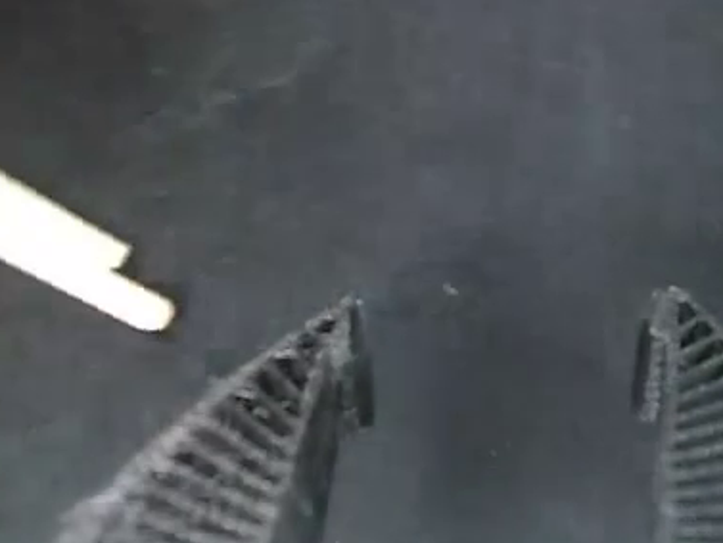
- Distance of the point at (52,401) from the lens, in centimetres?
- Around 15.8 centimetres.
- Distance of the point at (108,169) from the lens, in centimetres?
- Around 15.8 centimetres.
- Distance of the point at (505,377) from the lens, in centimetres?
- Around 16.4 centimetres.
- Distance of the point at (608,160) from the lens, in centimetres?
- Around 16.5 centimetres.
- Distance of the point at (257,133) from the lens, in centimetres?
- Around 16.0 centimetres.
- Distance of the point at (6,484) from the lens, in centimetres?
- Around 15.7 centimetres.
